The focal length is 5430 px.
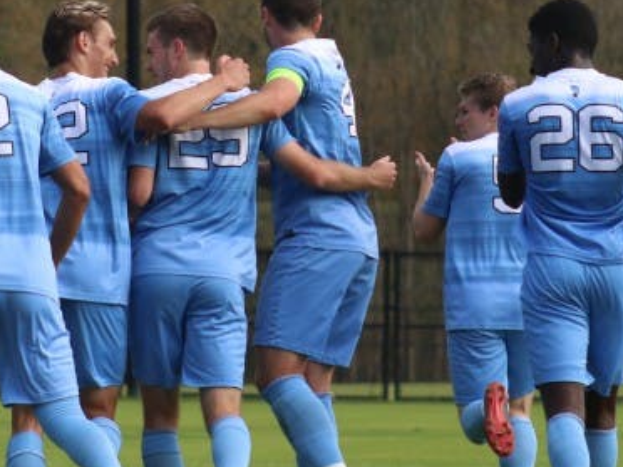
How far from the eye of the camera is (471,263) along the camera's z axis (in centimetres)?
2439

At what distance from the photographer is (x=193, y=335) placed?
19738 mm

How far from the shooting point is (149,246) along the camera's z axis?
64.7ft

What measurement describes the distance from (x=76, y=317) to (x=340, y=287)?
1.05 meters

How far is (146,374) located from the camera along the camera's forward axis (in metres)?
19.9

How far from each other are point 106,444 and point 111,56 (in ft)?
7.41

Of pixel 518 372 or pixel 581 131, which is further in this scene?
pixel 518 372

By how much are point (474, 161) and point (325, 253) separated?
4.09 meters

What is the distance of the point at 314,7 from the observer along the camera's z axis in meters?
20.5

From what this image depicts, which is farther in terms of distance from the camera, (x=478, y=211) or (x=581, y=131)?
(x=478, y=211)

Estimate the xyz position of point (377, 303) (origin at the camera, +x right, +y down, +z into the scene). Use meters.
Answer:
(0.95, 1.01, 77.63)

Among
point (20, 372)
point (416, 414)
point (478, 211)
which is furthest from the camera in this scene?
point (416, 414)

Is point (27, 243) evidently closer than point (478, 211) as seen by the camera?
Yes

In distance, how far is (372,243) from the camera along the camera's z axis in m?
20.8

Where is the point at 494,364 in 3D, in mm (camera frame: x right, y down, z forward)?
(819, 584, 24289)

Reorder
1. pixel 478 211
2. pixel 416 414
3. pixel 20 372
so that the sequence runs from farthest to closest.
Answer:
pixel 416 414 > pixel 478 211 > pixel 20 372

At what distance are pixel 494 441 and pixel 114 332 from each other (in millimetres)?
2203

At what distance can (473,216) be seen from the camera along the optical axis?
24433mm

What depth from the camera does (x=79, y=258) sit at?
65.0 ft

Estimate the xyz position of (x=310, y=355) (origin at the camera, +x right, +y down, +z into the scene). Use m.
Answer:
(0.00, 0.45, 20.20)

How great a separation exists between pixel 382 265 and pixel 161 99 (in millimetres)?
50005

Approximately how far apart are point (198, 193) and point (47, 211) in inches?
26.6

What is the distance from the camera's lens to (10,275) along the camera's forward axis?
18.6 m
